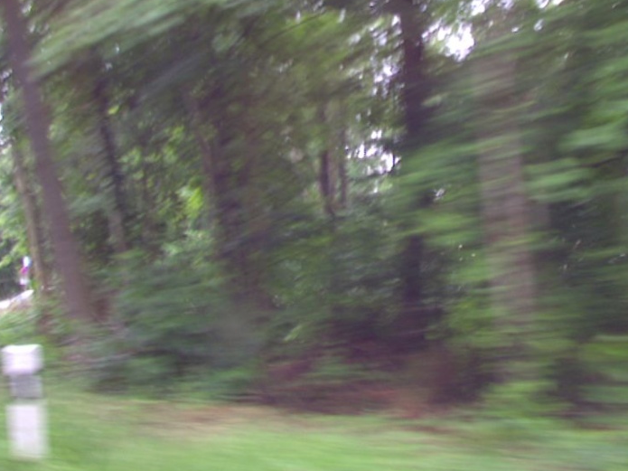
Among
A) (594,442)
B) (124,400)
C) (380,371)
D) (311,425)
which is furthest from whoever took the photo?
(380,371)

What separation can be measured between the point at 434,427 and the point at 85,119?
391 inches

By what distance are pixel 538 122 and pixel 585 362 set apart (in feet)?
8.46

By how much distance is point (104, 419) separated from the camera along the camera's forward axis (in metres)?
10.2

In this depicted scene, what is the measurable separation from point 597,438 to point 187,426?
475 cm

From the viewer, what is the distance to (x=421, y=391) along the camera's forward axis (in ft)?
40.1

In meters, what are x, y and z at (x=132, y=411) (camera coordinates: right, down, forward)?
(-2.29, 2.17, 11.36)

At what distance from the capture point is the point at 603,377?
11.3 meters

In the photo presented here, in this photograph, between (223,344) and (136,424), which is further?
(223,344)

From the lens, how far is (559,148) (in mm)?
11150

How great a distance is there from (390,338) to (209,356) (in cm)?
465

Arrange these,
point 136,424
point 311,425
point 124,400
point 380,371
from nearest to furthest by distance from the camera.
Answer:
point 136,424 < point 311,425 < point 124,400 < point 380,371

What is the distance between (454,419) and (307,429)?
1.76 m

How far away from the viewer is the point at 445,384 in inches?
434

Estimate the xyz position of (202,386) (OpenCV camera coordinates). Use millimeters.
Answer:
(-1464, 1954, 11954)

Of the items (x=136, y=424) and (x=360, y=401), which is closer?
(x=136, y=424)

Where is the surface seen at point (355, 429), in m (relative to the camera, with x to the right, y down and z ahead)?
(0.49, 2.17, 10.27)

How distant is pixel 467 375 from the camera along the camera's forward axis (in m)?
12.0

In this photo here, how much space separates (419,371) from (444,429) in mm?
2599

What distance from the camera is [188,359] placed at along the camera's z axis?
11.4 metres

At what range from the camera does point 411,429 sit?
34.3 feet

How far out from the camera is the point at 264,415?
40.9 feet
